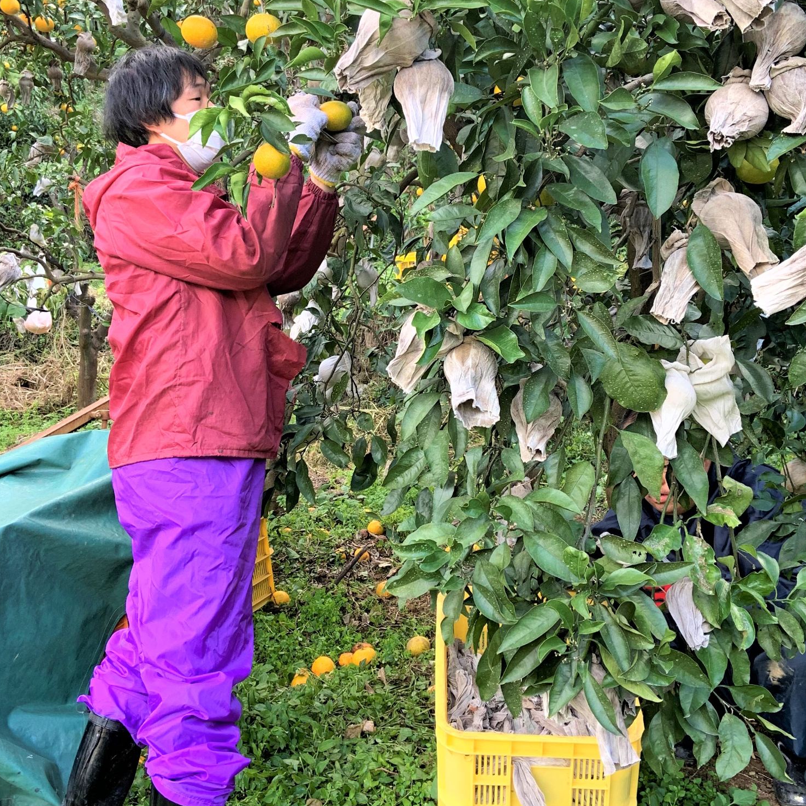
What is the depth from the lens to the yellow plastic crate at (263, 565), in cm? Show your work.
Edge pixels: (262, 517), (262, 608)
Actual size across the line of sight ~ 30.0 cm
Apparent size = 608 - 517 = 91 px
Focal length ~ 910 px
Depth = focal length * actual size / apparent size = 910 * 30.0 / 91 = 300.0 cm
